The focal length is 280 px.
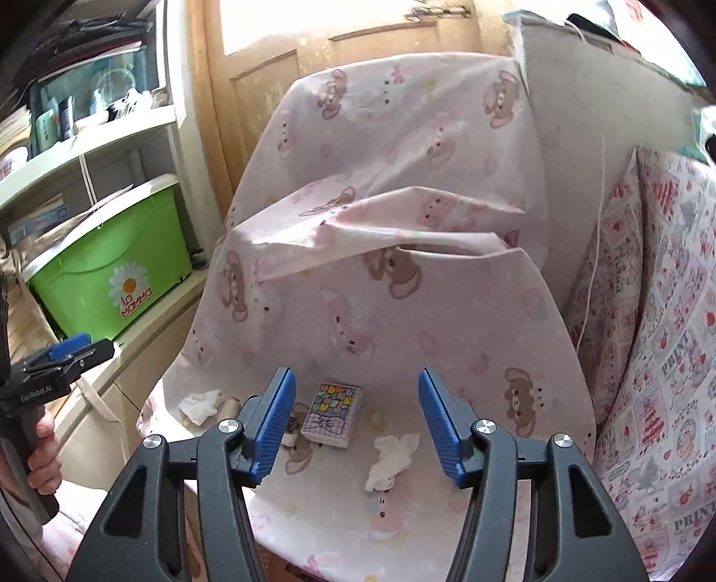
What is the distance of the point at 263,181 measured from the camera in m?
0.418

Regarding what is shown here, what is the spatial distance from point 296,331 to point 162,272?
485mm

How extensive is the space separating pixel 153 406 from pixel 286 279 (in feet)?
1.015

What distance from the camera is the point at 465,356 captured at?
25.8 cm

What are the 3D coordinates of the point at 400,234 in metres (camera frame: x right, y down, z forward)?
(0.035, -0.055, 0.218)

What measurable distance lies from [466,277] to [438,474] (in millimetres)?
203

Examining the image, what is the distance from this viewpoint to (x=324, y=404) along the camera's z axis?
0.300 metres

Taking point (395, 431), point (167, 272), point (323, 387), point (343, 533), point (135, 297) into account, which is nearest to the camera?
point (343, 533)

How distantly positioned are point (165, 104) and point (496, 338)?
30.85 inches

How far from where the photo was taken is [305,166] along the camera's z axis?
0.423 metres

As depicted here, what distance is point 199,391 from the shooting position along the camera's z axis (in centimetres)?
35.3

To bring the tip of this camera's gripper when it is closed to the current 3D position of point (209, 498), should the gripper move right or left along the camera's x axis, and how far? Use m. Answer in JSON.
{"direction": "left", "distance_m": 0.036}

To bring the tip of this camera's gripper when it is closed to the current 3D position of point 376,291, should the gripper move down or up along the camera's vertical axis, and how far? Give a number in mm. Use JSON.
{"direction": "up", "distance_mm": 46}

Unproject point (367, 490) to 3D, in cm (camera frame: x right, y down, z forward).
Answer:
(1.0, 19.5, 23.6)

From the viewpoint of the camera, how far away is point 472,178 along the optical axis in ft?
0.960

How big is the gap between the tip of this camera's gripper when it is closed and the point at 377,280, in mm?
120

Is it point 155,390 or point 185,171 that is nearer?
point 155,390

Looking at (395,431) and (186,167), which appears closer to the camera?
(395,431)

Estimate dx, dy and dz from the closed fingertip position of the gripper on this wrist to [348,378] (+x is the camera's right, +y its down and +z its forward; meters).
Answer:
(-0.012, 0.055, 0.192)

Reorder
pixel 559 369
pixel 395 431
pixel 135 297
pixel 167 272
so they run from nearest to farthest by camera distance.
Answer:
pixel 559 369, pixel 395 431, pixel 135 297, pixel 167 272

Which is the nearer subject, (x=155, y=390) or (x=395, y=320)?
(x=395, y=320)

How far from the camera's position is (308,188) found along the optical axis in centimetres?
39.6

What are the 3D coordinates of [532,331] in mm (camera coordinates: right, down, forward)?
(174, 30, 233)

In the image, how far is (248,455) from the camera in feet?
0.218

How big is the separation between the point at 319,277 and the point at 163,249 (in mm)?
524

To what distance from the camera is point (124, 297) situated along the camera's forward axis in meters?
0.459

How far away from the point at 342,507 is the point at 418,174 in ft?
1.316
